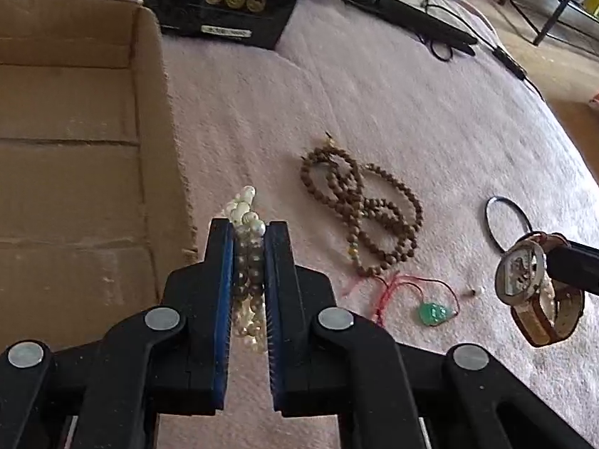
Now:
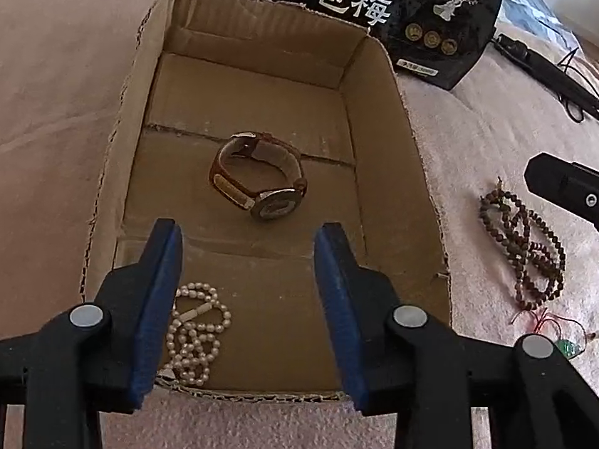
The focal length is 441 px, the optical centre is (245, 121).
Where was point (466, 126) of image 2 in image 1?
[287, 83]
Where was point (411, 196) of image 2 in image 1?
[169, 169]
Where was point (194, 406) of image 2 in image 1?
out of view
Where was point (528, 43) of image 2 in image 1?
out of view
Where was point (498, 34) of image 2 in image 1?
out of view
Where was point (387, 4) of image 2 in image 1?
out of view
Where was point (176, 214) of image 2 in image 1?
out of view
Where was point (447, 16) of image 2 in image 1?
out of view
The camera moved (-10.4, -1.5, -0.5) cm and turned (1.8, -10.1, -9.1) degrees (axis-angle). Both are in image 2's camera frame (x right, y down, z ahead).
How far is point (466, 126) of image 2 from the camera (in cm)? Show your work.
Same point in image 1: (287, 83)
Lens distortion: too large to triangulate
Estimated depth ~ 39.6 cm
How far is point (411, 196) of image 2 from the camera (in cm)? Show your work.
Same point in image 1: (169, 169)
Lens distortion: too large to triangulate
Estimated depth ~ 25.0 cm
